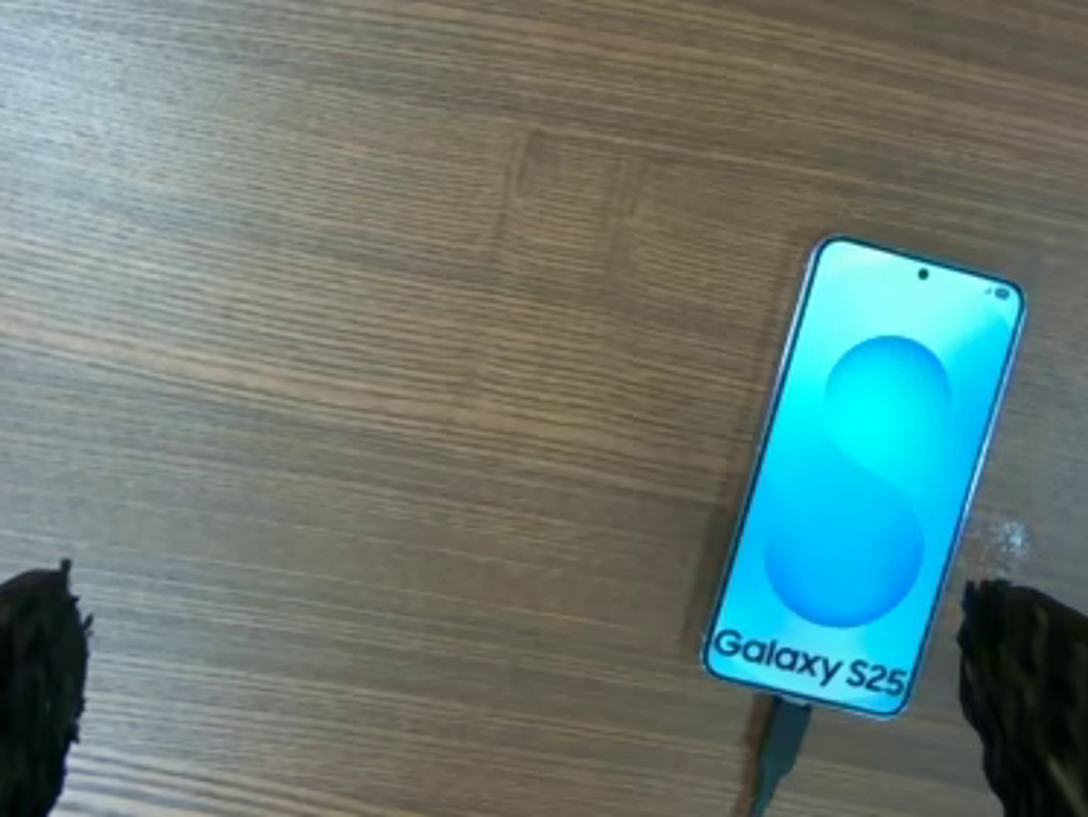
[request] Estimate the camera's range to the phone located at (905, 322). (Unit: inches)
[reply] 12 inches
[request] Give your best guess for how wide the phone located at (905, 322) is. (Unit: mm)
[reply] 70 millimetres
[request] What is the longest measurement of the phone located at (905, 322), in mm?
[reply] 144 millimetres
